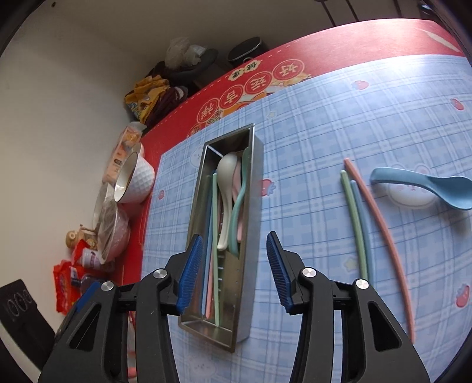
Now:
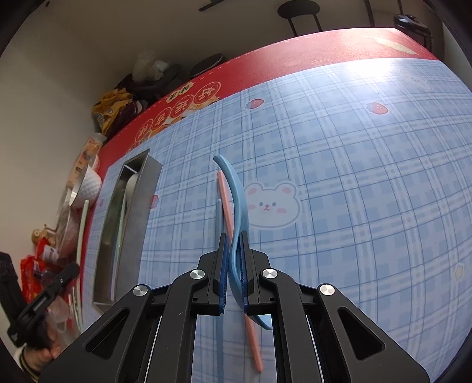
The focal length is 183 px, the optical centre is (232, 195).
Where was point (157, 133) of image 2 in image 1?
[233, 110]
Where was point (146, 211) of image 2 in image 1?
[259, 199]
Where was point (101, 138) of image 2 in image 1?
[140, 127]
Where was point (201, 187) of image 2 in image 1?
[338, 168]
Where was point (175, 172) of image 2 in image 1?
[291, 151]
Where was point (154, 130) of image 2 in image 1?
[227, 108]
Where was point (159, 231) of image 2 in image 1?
[287, 223]
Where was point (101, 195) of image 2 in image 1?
[157, 186]
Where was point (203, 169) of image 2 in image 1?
[333, 148]
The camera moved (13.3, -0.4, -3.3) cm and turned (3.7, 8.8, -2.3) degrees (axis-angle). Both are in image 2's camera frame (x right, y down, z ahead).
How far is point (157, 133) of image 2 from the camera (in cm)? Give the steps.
Same point in image 1: (233, 110)
Lens distortion: too large to triangulate
Estimated depth ≈ 38.4 cm
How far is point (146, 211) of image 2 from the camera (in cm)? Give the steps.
Same point in image 1: (259, 199)
Lens distortion: too large to triangulate
Estimated depth ≈ 26.1 cm
